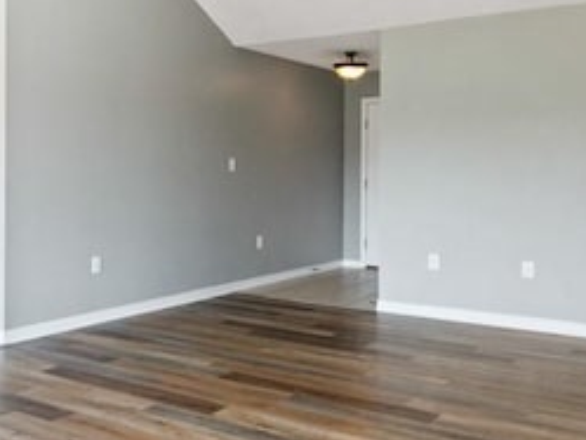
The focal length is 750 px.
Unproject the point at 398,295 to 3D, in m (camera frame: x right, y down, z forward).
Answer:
(0.83, 0.61, 6.58)

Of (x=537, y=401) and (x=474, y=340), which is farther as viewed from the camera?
(x=474, y=340)

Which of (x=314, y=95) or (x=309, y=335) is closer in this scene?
(x=309, y=335)

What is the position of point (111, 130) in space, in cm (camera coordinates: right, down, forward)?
(-144, -71, 576)

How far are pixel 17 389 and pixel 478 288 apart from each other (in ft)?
12.4

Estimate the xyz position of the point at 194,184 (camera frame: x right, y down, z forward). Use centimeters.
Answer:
(-91, -32, 671)

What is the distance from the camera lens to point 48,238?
17.2 ft

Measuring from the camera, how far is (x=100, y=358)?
470 centimetres

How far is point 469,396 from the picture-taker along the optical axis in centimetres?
432

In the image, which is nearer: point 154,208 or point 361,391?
point 361,391

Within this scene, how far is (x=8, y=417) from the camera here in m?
3.52

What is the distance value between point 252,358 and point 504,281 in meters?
2.32

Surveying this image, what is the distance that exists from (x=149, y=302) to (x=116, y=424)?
2.75m

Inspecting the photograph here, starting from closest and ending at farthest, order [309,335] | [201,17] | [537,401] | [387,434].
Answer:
[387,434]
[537,401]
[309,335]
[201,17]

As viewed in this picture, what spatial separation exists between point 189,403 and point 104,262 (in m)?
2.16

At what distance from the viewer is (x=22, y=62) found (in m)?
4.91

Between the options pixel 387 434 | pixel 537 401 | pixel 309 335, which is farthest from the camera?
pixel 309 335

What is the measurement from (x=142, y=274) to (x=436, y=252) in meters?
2.42

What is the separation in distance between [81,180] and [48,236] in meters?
0.53

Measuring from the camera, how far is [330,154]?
29.7 ft

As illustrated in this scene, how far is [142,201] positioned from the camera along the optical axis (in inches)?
241

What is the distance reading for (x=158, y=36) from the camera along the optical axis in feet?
20.3

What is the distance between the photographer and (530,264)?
6.13m
